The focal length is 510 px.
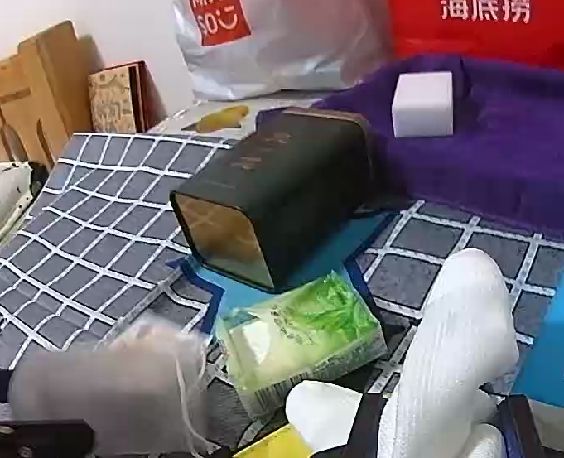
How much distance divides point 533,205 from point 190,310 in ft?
0.728

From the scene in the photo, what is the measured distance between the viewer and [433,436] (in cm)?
8.6

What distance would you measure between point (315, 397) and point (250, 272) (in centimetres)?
15.8

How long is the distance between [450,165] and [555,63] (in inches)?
9.11

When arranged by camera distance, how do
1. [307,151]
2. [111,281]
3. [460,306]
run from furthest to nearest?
[111,281], [307,151], [460,306]

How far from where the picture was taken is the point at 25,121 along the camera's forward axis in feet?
3.724

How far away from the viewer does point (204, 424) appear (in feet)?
0.691

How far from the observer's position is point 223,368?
263 mm

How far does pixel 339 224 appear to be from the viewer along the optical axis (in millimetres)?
342

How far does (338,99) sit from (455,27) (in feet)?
0.529

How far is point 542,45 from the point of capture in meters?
0.430

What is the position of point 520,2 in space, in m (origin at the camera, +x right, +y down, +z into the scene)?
(0.213, -0.227, 0.422)

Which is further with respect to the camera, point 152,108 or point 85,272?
point 152,108

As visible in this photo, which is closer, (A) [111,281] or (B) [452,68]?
(A) [111,281]

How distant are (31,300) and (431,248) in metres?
0.312

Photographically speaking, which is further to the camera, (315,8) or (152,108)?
(152,108)

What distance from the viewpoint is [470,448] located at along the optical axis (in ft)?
0.288

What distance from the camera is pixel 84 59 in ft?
3.258

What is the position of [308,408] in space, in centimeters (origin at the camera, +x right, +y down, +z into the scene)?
(0.7, 5.9, 16.3)

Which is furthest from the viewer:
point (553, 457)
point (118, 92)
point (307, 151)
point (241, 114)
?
point (118, 92)

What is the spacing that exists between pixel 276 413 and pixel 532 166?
0.256 meters

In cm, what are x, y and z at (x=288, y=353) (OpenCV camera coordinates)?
(0.2, 5.6, 23.1)

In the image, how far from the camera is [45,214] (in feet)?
1.634
